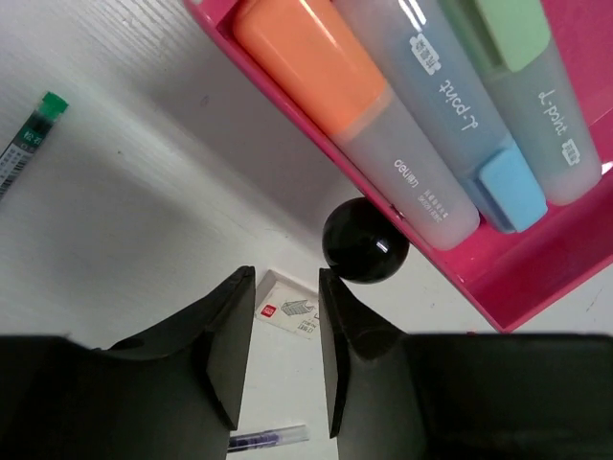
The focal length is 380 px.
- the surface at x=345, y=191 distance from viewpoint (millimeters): 258
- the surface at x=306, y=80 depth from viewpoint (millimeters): 101
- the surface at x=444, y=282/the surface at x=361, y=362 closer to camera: surface at x=361, y=362
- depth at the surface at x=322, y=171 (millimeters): 245
